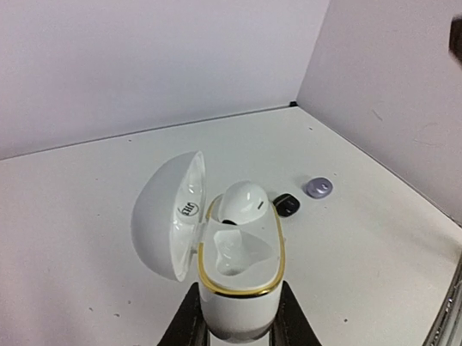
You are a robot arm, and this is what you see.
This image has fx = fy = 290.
- If you removed whichever of the lid or the seated white earbud at (x=244, y=203) is further left in the image, which would remain?
= the seated white earbud
- Suppose the seated white earbud at (x=244, y=203) is centered in the frame; which way should the camera turn to center the lid instead, left or right?
= left
